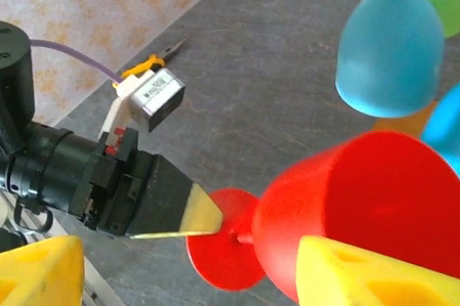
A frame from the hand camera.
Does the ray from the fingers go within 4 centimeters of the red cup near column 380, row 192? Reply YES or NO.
NO.
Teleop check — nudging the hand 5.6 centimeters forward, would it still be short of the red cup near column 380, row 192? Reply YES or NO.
YES.
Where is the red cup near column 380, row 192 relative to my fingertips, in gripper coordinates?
9.1 centimeters right; 4.8 centimeters down; 8.4 centimeters forward.
